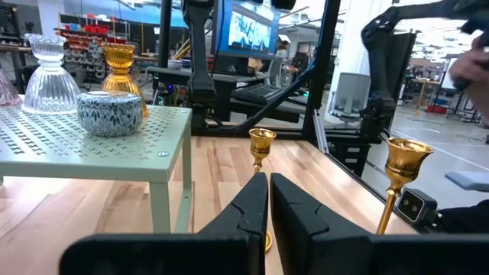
(1) Which would a vertical shutter slit moving right-to-left across the frame expose last, the brass candlestick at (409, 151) or the patterned lid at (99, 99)?
Solution: The patterned lid
(2) If detections are sorted by top-left-origin y in ascending order, which comes first, the patterned lid or the brass candlestick?
Solution: The patterned lid
(3) From the viewpoint of someone looking out from the camera, is the patterned lid on their left or right?
Solution: Left
(4) Should the operator aim the camera further right or left to push the brass candlestick out of the frame sooner?
Solution: Left
(5) Sweeping upward from the bottom border of the picture, would the patterned lid be reached before the brass candlestick?
Solution: No
